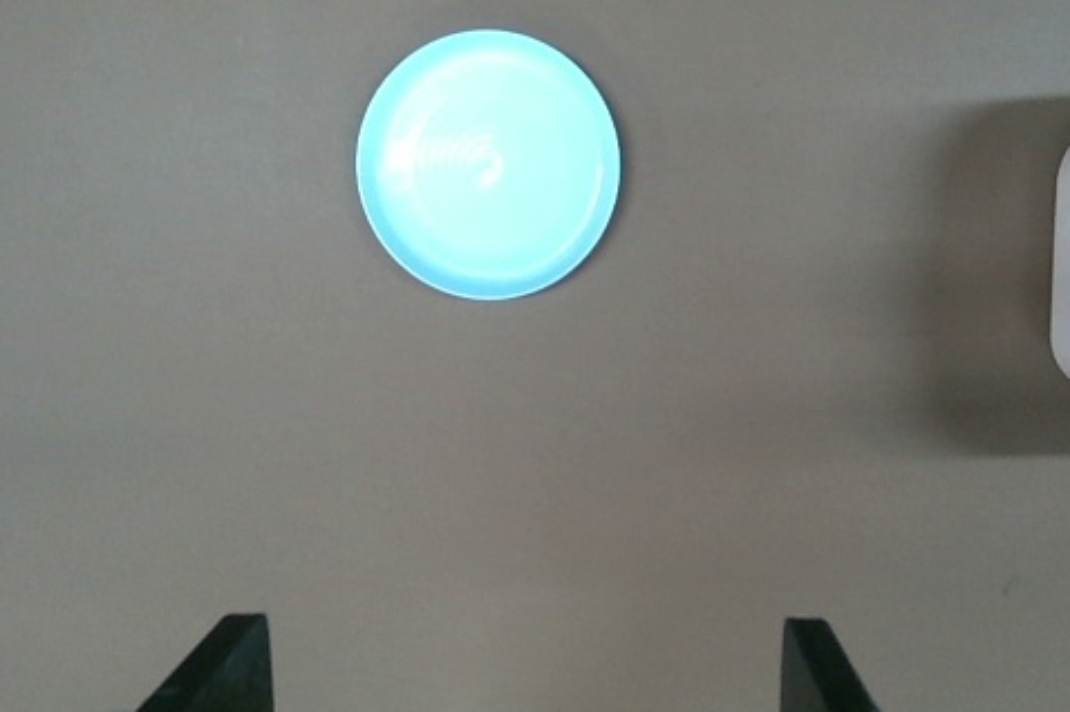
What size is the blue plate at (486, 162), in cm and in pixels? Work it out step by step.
Physical span ≈ 18.5 cm
Opposite edges: (394, 71), (582, 259)
Apparent span = sqrt((582 - 394)^2 + (259 - 71)^2) = 266 px
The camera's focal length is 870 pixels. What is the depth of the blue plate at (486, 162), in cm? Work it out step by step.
Distance = focal length * physical span / apparent span = 870 * 18.5 / 266 = 60.5 cm
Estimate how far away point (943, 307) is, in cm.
62.6
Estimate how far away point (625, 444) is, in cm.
65.1
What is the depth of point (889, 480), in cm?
64.8
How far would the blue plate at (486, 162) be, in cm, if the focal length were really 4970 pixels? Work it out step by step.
Distance = focal length * physical span / apparent span = 4970 * 18.5 / 266 = 345.7 cm
